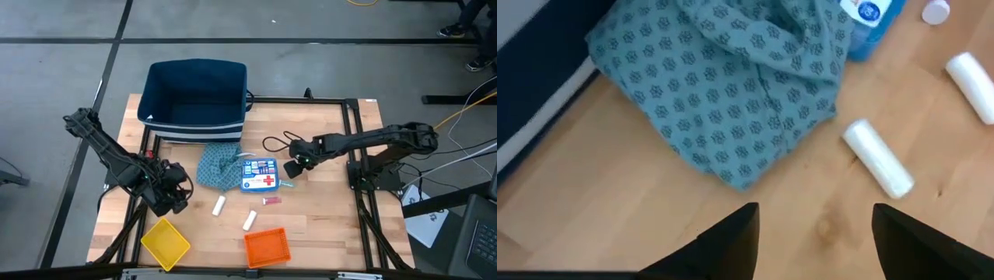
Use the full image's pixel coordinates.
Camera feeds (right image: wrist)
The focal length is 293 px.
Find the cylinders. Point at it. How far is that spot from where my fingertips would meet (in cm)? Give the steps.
Where the fingertips would meet: pixel (813, 216), depth ≈ 11.0 cm
Cylinders: pixel (878, 159), depth ≈ 27.3 cm
Forward = object depth - fingertip depth = 27.3 - 11.0 = 16.3 cm
Right of the fingertips ≈ 7.6 cm
Down from the fingertips ≈ -2.4 cm
Straight-line distance = √(forward² + right² + down²) = √(16.3² + 7.6² + (-2.4)²) = 18.1 cm
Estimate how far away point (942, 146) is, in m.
0.312
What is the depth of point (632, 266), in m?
0.244
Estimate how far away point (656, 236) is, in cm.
25.2
